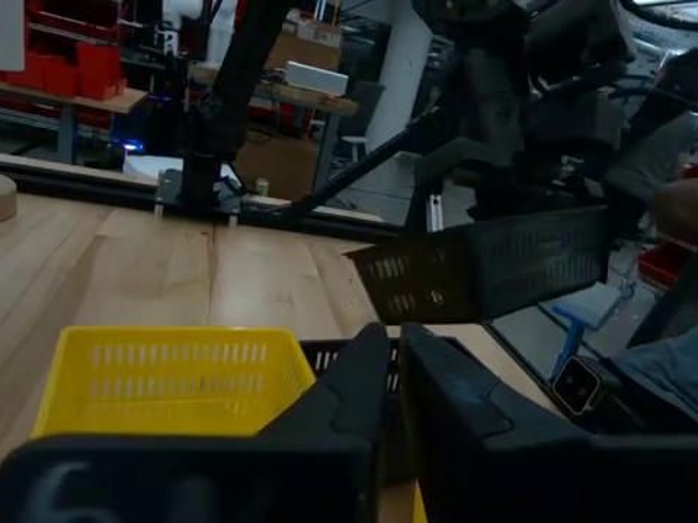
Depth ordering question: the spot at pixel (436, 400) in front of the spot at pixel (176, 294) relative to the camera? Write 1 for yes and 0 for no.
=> 1
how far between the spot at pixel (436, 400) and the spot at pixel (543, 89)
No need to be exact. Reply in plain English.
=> Straight-line distance, the spot at pixel (436, 400) to the spot at pixel (543, 89): 366 millimeters.
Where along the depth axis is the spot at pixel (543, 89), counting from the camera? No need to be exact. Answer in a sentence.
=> Along the camera's viewing axis, the spot at pixel (543, 89) is 374 millimeters out.
